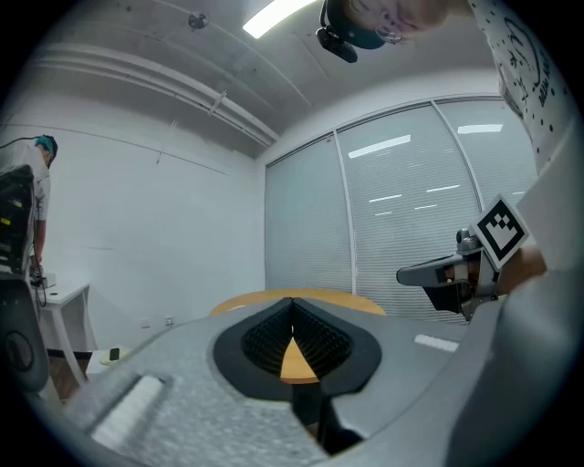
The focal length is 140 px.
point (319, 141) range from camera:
147.0 centimeters
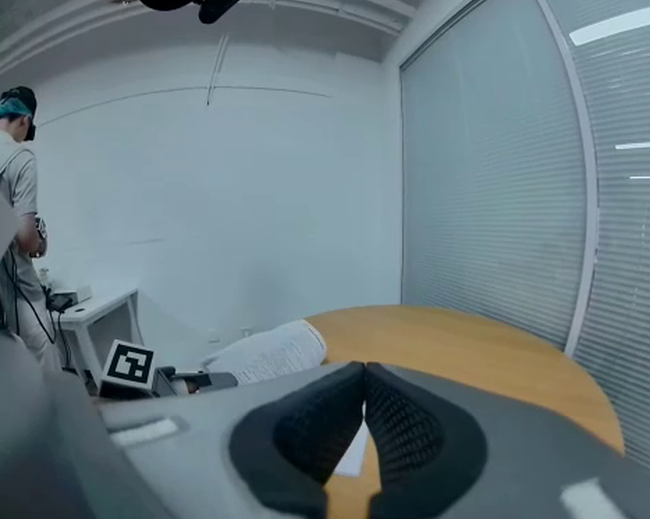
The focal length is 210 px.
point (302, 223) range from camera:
152.8 centimeters
